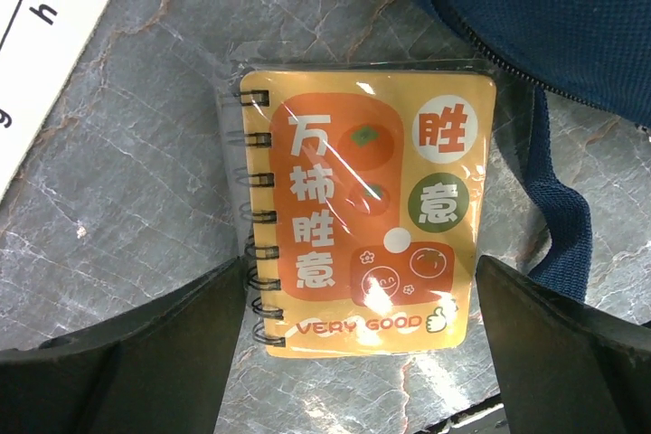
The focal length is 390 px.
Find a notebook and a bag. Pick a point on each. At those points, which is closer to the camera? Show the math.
Notebook: pixel (368, 139), depth ≈ 12.4 cm
Bag: pixel (642, 58), depth ≈ 6.9 cm
Depths: 6.9 < 12.4
Closer: bag
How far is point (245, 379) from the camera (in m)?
0.17
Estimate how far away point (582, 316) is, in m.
0.09
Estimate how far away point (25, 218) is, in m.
0.14
